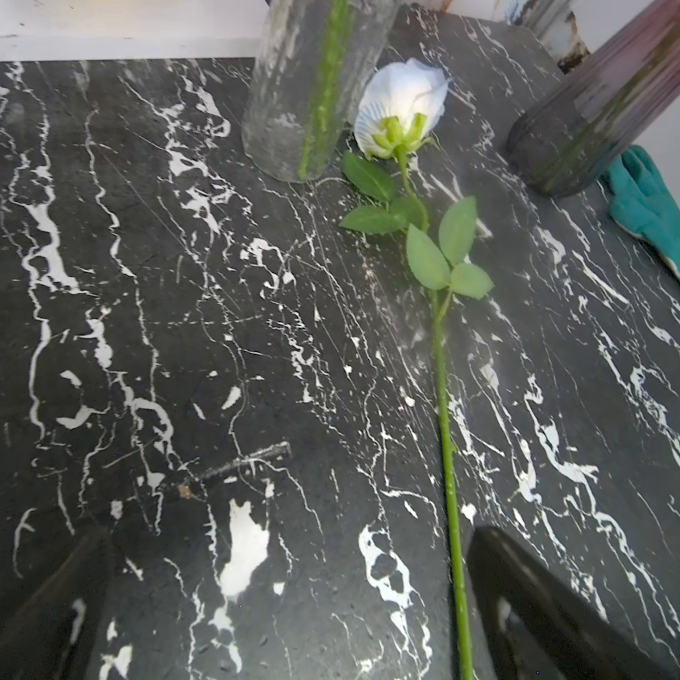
From the tips of the fingers, how far forward along the approach axis is the white rose @ column 442, row 378? Tell me briefly. Answer: Still 0.17 m.
L/R offset to the white rose @ column 442, row 378 from the tips? Tell me briefly. Answer: Close to 0.11 m right.
